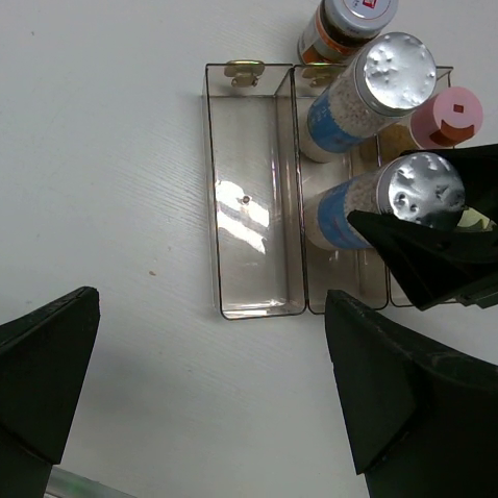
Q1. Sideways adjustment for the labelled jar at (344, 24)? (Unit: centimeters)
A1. 10.6 centimeters right

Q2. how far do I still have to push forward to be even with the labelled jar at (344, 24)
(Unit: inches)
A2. 11.4 inches

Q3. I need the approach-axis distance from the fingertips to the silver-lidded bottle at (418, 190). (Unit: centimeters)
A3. 12.0 centimeters

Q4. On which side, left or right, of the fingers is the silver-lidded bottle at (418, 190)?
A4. right

